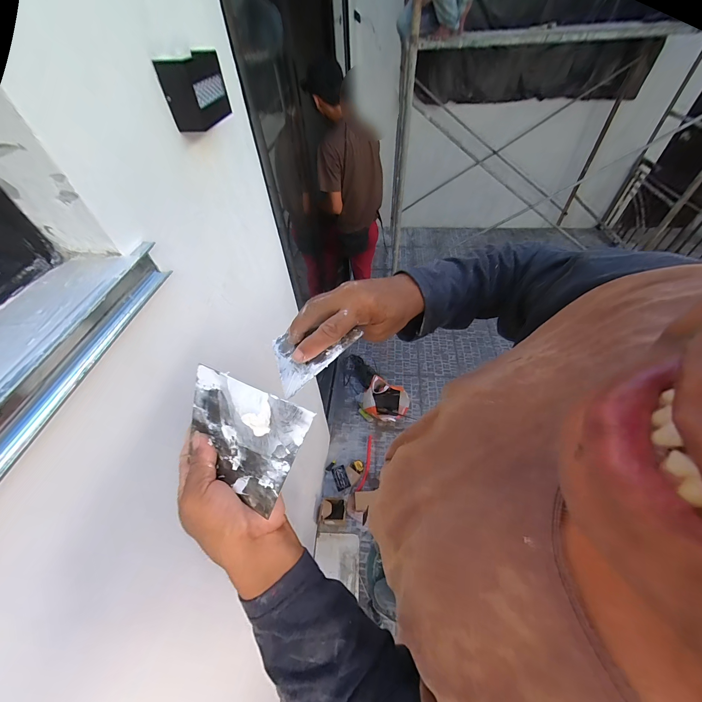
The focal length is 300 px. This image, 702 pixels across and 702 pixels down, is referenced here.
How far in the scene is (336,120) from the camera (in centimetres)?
169.2

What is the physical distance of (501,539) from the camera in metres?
0.20

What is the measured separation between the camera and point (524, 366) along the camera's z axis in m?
0.27

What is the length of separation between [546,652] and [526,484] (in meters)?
0.08

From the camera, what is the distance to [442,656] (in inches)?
7.99

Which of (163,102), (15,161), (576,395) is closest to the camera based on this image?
(576,395)

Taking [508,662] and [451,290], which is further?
[451,290]

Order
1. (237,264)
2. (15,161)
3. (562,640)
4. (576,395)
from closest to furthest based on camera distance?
(562,640)
(576,395)
(15,161)
(237,264)

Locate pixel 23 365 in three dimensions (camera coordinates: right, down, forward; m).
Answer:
(-0.286, 0.013, 0.260)

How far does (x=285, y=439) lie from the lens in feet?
0.79

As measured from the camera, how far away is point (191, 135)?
0.46m

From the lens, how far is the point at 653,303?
205 millimetres

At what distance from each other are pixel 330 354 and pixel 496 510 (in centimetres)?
18.0

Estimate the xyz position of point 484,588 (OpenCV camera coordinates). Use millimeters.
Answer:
(86, 153, 191)

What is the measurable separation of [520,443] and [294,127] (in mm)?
1625

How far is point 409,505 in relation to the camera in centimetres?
33.6

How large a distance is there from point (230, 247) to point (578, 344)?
25.63 inches

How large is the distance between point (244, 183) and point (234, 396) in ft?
2.07

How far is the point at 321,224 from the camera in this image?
2.02 meters

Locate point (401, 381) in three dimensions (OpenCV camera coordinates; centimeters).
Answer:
(43.8, 26.2, 257.4)

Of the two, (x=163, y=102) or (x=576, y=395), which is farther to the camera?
(x=163, y=102)

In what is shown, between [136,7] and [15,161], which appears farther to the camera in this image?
[136,7]

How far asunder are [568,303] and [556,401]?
12.0cm
